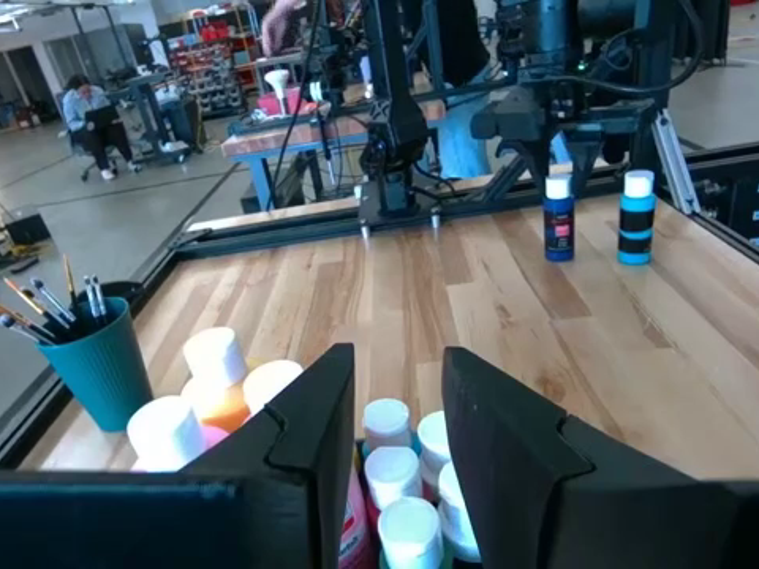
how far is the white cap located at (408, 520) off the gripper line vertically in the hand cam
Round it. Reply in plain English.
Move 0.11 m down.
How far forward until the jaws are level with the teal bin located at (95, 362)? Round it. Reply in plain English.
Looks like 0.29 m.
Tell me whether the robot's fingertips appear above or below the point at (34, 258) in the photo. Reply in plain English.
The robot's fingertips appear below the point at (34, 258) in the photo.
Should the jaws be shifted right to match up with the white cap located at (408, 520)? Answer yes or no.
Yes
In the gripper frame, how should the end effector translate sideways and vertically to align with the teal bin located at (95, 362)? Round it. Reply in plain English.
Go 0.23 m to the left and 0.15 m down.
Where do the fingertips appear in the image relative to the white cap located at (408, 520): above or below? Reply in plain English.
The fingertips appear above the white cap located at (408, 520) in the image.
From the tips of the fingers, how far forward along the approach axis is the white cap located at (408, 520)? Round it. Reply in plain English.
Looks like 0.08 m.
